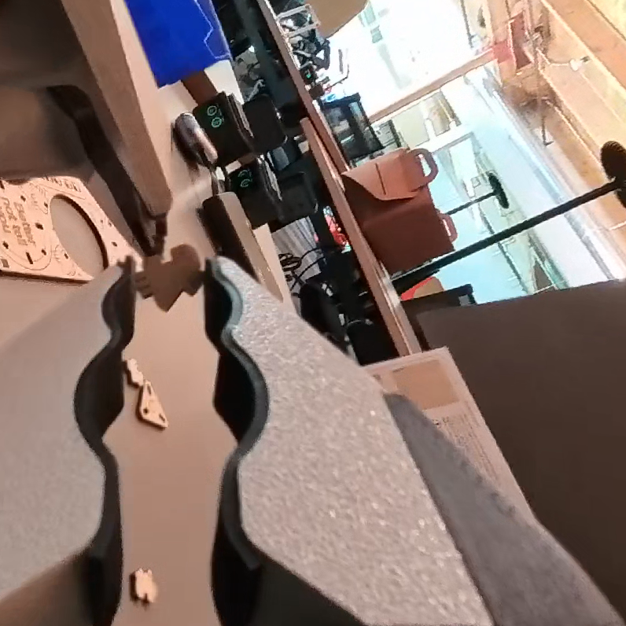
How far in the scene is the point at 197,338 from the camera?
46.3cm

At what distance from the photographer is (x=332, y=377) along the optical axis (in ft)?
0.33

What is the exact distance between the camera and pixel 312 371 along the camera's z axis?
3.97 inches

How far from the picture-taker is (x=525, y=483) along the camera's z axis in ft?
1.55
